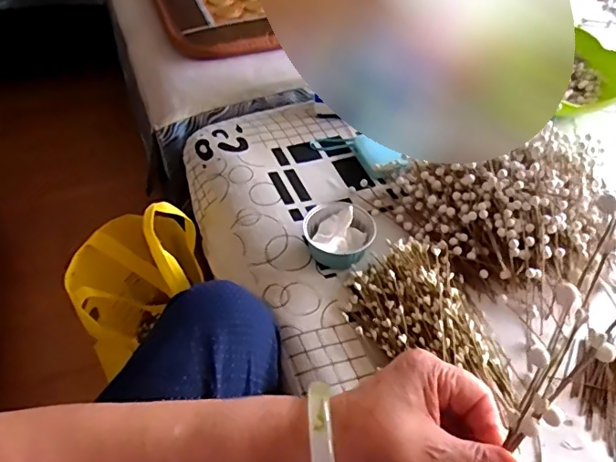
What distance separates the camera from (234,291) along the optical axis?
0.49 m

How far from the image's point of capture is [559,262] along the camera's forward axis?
1.760 feet

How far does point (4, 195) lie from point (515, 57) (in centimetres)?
111.1

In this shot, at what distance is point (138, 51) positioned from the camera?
3.138 ft

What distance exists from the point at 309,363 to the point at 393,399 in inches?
9.44

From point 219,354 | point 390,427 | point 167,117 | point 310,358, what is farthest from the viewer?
point 167,117

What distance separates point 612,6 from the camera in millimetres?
869

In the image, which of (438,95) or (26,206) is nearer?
(438,95)

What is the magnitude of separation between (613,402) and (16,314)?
96.9cm

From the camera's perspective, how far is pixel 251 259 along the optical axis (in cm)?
61.5

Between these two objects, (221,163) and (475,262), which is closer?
(475,262)

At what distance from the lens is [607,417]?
0.47m

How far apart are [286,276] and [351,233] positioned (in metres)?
0.09

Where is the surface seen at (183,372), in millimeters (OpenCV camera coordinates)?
(-101, 116, 429)

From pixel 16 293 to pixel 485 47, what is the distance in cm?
103.3

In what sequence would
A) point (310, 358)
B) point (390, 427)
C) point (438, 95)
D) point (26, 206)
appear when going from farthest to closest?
1. point (26, 206)
2. point (438, 95)
3. point (310, 358)
4. point (390, 427)

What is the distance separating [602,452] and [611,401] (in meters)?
0.05

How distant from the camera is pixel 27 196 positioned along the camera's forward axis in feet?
3.92

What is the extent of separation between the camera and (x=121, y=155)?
1409 mm

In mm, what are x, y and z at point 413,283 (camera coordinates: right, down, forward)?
(112, 55, 535)

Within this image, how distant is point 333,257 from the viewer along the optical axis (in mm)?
585

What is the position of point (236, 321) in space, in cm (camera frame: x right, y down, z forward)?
(-6.4, 8.2, 46.9)

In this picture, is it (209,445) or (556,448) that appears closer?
(209,445)
